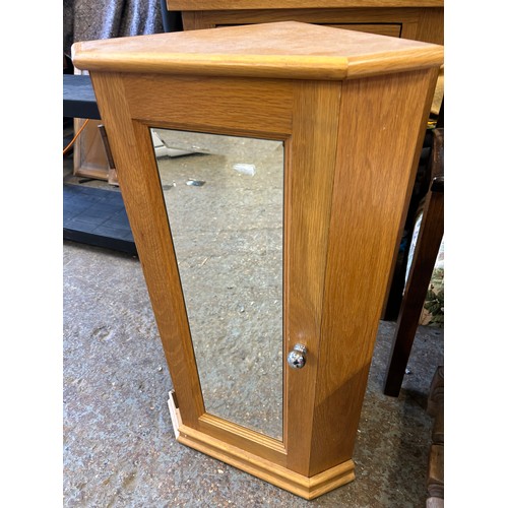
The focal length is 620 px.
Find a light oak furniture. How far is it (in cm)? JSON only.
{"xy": [321, 216], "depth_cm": 90.3}
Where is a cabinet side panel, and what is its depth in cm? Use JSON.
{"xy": [363, 243], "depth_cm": 94.8}
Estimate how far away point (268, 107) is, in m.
0.84
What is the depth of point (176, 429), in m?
1.41
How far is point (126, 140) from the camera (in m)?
0.95
